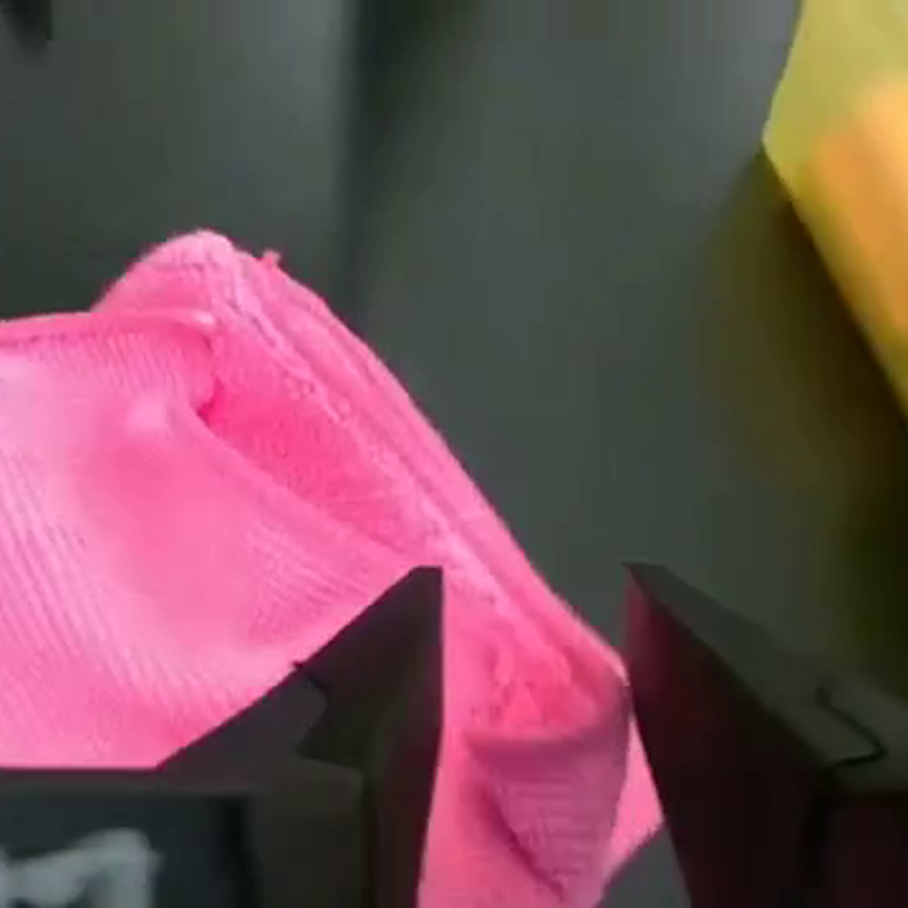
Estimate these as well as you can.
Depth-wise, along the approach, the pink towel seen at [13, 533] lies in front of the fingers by 1.9 cm.
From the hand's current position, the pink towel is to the left.
